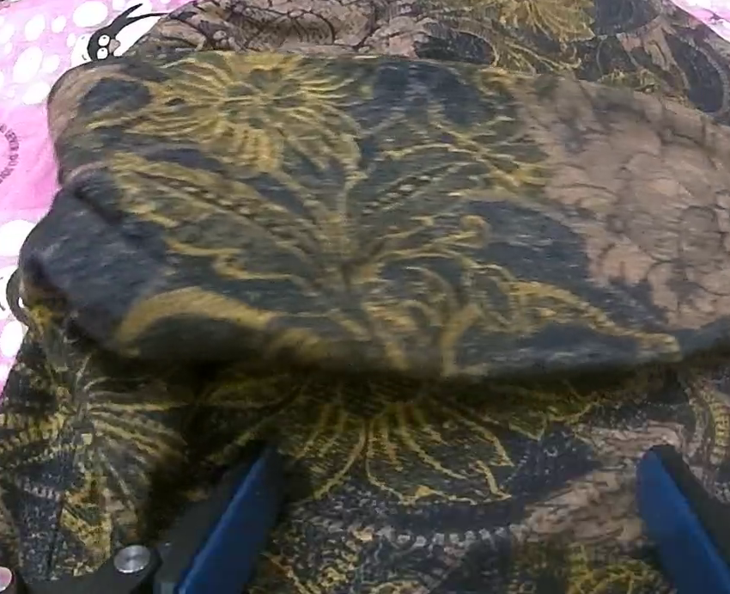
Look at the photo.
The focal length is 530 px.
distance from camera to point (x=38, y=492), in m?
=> Approximately 0.091 m.
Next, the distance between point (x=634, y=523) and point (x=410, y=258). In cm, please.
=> Approximately 8.7 cm.
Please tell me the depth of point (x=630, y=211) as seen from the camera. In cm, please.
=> Approximately 16.7 cm.
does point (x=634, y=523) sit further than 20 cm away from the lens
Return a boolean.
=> False
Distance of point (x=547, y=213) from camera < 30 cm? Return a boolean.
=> True
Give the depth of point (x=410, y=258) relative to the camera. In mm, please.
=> Approximately 138 mm.
